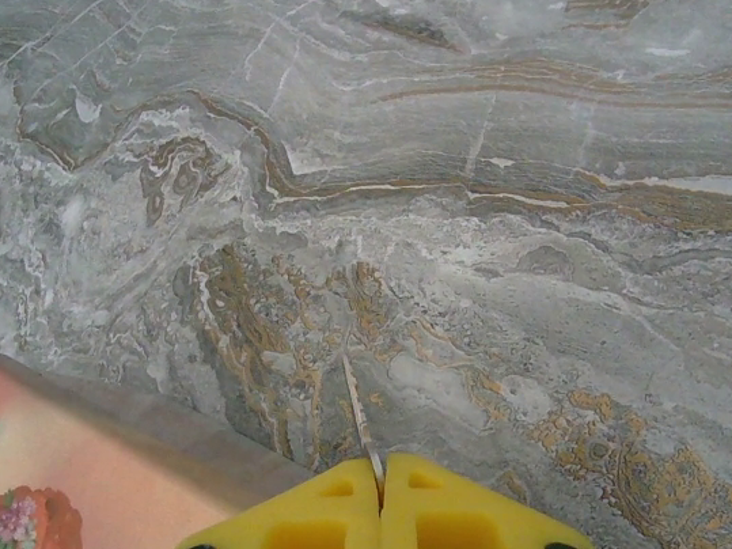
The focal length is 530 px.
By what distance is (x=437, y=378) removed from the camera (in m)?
0.182

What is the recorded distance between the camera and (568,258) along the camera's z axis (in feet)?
0.590

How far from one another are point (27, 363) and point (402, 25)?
0.240 m

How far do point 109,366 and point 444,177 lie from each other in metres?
0.169

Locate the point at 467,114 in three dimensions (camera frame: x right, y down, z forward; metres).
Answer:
(0.041, -0.064, 0.214)

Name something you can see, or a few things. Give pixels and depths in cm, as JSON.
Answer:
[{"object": "table", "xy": [547, 163], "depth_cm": 19.4}, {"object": "key", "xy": [357, 409], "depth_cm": 18.5}]

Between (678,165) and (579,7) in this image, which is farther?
(579,7)

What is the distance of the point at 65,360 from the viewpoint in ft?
0.817

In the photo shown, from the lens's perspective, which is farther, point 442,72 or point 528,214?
point 442,72

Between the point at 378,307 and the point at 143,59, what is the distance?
0.219 meters

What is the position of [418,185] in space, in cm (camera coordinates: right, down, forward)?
(2.1, -3.5, 21.1)

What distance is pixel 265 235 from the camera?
0.758ft

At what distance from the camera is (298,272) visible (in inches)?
8.59

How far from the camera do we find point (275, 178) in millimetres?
240

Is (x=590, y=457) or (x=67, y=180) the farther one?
(x=67, y=180)

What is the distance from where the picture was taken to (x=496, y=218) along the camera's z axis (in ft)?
0.638

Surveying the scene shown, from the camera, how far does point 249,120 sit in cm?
25.9

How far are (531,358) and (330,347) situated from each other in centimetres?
7.3
